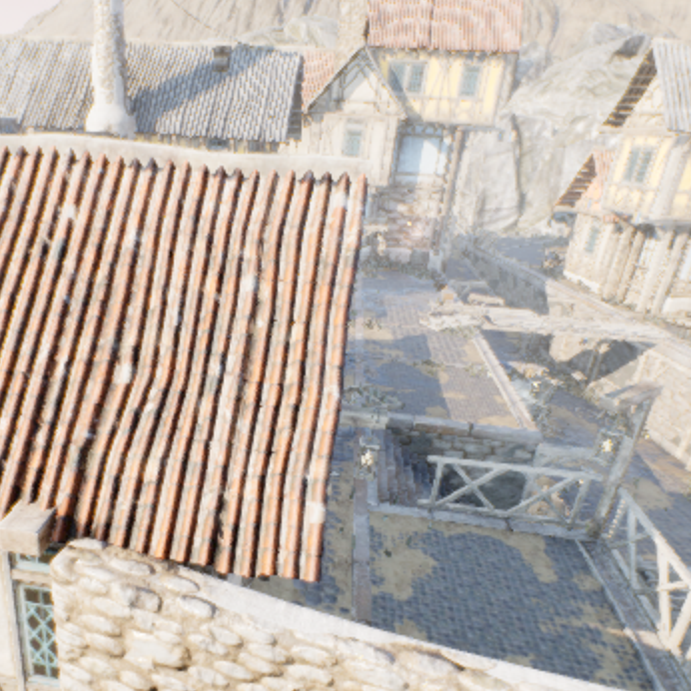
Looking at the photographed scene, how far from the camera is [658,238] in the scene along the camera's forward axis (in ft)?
104

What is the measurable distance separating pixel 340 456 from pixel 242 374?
27.4ft

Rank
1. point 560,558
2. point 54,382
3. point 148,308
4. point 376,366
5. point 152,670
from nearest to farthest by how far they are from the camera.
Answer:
point 152,670
point 54,382
point 148,308
point 560,558
point 376,366

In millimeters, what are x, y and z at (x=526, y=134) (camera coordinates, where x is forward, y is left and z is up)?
(70760, -16662, 19575)

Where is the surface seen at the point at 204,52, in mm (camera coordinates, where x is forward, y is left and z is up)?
(25563, 5488, 10708)

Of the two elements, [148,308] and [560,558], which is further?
[560,558]

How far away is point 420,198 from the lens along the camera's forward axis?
118ft

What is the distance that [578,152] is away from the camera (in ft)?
217

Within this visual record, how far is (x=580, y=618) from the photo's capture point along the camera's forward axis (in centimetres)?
986

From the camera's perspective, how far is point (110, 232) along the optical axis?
21.8ft

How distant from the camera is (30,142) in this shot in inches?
276

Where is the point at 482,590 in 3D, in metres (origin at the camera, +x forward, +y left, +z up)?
(10.14, -2.13, -3.91)

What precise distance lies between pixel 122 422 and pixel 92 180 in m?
2.81

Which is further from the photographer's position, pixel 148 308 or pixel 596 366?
pixel 596 366

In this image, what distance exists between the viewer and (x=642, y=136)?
30042 mm

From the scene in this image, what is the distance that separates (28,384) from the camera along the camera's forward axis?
574cm

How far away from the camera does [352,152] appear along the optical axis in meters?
34.3

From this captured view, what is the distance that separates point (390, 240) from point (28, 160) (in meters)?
30.2

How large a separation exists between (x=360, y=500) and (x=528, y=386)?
552 inches

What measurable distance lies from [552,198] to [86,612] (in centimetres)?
6699

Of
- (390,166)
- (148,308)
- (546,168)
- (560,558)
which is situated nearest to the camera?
(148,308)

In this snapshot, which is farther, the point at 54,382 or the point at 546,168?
the point at 546,168

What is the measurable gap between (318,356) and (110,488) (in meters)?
2.26
